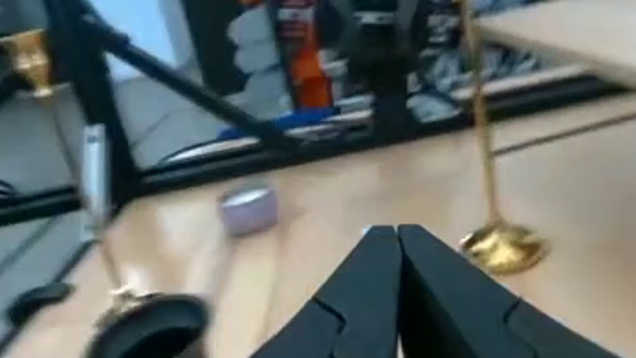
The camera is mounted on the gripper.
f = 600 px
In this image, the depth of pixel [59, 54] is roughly 70.1 cm.
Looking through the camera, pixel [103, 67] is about 71.8 cm away.
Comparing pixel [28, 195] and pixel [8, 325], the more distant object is pixel [28, 195].
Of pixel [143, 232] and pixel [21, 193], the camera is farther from pixel [21, 193].
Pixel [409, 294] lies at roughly 8.7 cm from the camera.
